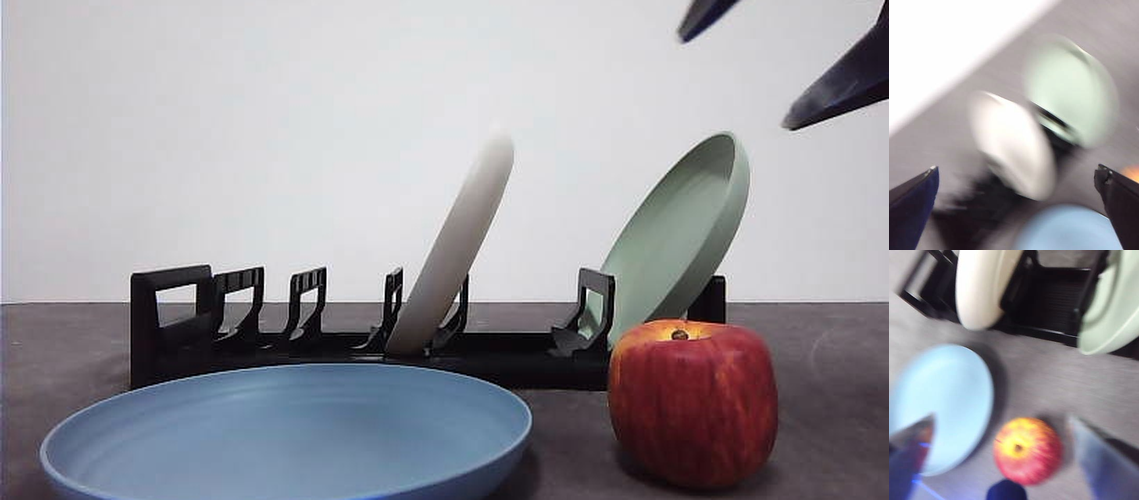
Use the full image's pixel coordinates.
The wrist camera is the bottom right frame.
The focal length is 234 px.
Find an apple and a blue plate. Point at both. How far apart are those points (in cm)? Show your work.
Apple: at (1027, 451), depth ~ 23.7 cm
Blue plate: at (938, 406), depth ~ 37.8 cm
Offset across the image ~ 13.1 cm
Depth offset = 37.8 - 23.7 = 14.1 cm
Straight-line distance = sqrt(offset across the image**2 + depth offset**2) = sqrt(13.1**2 + 14.1**2) = 19.2 cm
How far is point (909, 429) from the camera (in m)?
0.107
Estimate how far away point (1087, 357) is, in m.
0.307
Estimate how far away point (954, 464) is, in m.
0.311
